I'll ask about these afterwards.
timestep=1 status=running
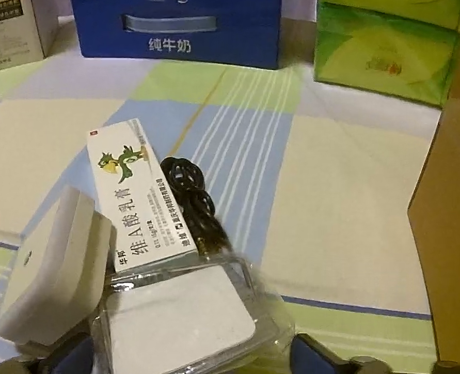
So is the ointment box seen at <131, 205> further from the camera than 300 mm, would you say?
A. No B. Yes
A

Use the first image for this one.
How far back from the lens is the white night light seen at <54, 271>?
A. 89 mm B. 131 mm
B

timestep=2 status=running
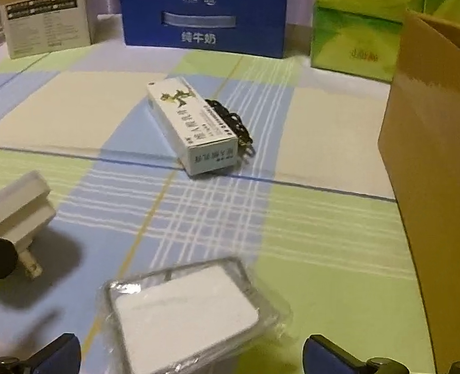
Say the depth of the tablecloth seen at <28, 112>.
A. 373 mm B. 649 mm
A

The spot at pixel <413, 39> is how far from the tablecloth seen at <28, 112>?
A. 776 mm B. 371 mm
B

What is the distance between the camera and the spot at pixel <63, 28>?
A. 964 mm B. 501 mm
B

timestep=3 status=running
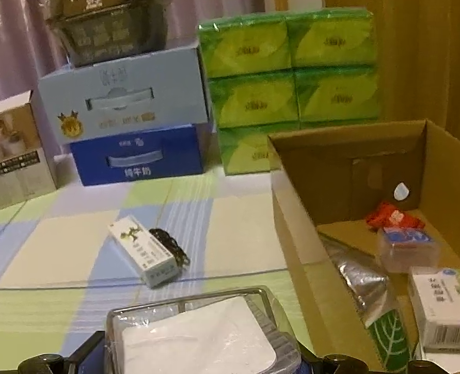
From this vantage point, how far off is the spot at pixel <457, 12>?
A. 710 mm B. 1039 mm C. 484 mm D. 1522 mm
A

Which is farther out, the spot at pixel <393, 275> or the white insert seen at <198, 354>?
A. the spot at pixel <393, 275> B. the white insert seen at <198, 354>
A

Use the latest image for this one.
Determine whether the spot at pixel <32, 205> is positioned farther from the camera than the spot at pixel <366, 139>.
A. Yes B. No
A

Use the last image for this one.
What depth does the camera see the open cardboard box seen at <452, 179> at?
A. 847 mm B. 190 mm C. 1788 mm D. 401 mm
D

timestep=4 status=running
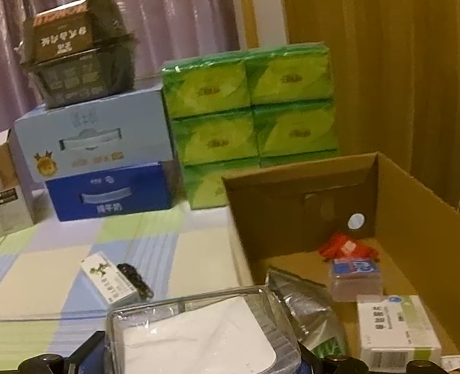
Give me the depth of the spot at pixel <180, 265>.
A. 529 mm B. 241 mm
A

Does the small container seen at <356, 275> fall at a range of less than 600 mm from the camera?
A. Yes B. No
A

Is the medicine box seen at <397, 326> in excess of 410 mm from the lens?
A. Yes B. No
B

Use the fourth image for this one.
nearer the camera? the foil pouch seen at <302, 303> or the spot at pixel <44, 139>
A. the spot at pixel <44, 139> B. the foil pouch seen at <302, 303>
B

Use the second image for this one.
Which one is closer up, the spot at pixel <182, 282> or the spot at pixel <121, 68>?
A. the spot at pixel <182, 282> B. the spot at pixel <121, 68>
A

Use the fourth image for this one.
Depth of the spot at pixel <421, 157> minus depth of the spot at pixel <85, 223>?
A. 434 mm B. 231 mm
B

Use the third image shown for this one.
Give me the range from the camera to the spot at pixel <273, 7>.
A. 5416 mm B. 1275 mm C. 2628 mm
B

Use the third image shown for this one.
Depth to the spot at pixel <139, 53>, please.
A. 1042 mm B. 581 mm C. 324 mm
B

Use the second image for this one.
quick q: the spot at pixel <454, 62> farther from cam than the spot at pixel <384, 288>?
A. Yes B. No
B

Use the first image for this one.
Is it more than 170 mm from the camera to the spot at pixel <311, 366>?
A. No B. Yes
A

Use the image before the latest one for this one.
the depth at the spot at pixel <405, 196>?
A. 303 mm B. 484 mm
B

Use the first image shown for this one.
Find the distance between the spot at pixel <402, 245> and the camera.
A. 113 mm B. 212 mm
B

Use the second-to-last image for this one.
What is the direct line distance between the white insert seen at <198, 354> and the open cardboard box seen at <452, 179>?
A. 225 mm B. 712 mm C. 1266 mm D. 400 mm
D

